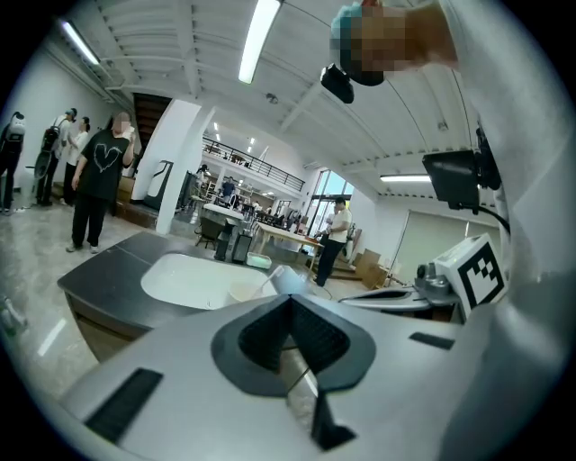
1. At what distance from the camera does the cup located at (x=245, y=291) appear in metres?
0.26
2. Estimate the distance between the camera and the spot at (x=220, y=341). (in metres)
0.05
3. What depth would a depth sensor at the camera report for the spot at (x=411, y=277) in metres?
2.53
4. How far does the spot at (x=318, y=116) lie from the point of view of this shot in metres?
1.67
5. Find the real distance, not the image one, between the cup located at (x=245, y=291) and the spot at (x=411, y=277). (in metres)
3.92
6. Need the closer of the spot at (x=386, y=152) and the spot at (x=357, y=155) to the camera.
spot at (x=386, y=152)
